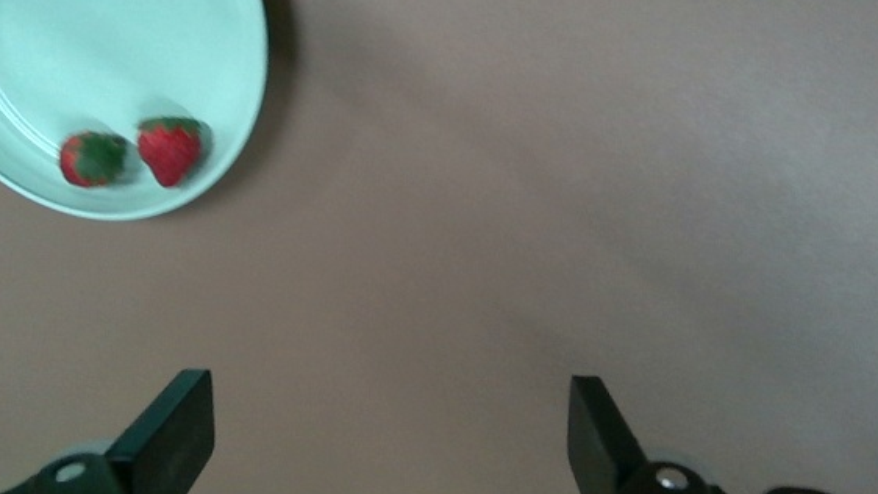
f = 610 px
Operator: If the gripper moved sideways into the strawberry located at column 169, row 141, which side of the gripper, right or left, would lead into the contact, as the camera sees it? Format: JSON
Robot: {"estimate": "left"}
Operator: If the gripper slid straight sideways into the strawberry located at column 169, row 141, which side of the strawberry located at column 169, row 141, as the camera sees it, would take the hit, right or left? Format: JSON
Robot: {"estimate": "right"}
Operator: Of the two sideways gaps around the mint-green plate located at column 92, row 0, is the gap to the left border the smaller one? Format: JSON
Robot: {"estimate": "yes"}
